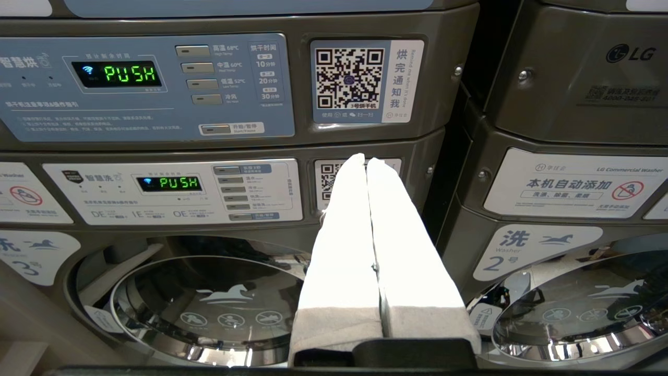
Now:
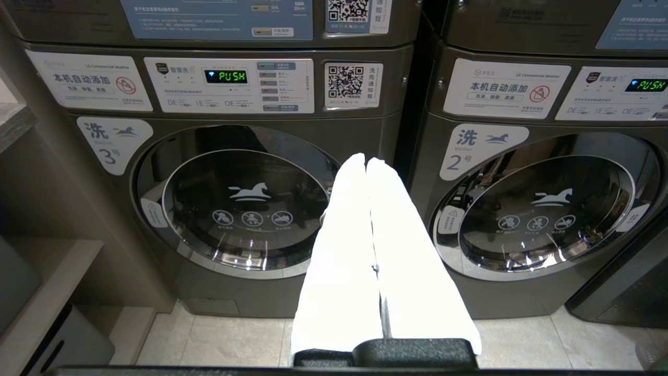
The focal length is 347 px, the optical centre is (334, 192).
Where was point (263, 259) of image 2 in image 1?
[247, 351]
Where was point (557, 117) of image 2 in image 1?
[648, 216]
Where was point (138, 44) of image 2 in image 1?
[27, 148]
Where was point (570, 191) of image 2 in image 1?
[640, 282]
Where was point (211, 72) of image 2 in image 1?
[146, 179]
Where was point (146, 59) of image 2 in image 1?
[46, 166]
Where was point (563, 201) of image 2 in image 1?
[630, 292]
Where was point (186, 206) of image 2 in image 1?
[146, 310]
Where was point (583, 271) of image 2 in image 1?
[641, 354]
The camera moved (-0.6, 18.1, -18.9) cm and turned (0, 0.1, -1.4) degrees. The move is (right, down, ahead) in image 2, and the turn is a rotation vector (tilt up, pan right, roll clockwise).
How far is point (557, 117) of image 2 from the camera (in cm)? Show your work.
Match in image 1: (648, 216)
Lens distortion: small
Without the rotation = (648, 216) rotated by (0, -0.1, 1.4) degrees = (646, 224)
Shift in y = 224 − 117 = 107 px
Pixels from centre = 224 − 192 = 32 px
Depth = (focal length × move down − pixels from centre × move ahead) ÷ shift = (347 × 18.1 − 32 × (-18.9)) ÷ 107 = (6280.7 − (-604.8)) ÷ 107 = 6885.5 ÷ 107 = 64.4 cm
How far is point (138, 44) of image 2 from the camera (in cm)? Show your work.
Match in image 1: (27, 148)
Lens distortion: small
Without the rotation = (27, 148) rotated by (0, -0.1, 1.4) degrees = (27, 140)
Shift in x = 27 − 138 = -111 px
Pixels from centre = 27 − 334 = -307 px
Depth = (focal length × move right − pixels from centre × move ahead) ÷ shift = (347 × (-0.6) − (-307) × (-18.9)) ÷ (-111) = (-208.2 − 5802.3) ÷ (-111) = -6010.5 ÷ (-111) = 54.1 cm
